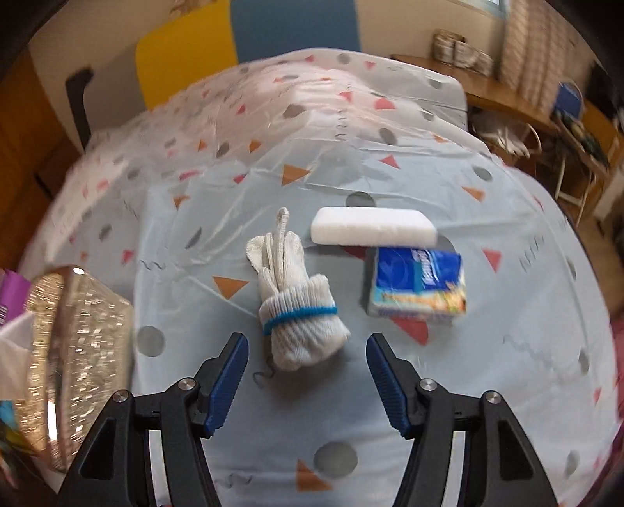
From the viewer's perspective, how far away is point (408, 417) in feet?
0.202

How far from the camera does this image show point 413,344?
16.5 centimetres

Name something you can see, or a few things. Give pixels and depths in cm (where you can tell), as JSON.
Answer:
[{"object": "blue tissue packet", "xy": [419, 287], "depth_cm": 16.0}, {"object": "table", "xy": [507, 351]}, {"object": "white sponge block", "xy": [373, 226], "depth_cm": 17.1}]

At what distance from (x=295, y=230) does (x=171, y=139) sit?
1.519ft

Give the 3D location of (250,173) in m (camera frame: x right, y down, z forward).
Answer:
(-0.060, -0.108, 0.239)

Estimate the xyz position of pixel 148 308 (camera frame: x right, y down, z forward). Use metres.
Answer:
(-0.159, 0.035, 0.201)

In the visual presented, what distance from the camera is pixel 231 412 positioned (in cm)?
15.5

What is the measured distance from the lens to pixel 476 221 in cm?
21.0

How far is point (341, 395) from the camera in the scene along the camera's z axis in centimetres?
15.5

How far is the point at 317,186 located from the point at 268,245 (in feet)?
0.343

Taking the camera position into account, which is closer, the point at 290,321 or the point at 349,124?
the point at 290,321

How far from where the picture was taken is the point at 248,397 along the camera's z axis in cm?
16.1

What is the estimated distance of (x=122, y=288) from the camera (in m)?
0.223

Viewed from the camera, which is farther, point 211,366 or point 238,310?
point 238,310

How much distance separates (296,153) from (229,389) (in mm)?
242

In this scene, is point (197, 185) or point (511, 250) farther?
point (197, 185)

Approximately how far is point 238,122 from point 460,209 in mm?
351

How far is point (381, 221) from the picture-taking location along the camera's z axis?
17.1cm
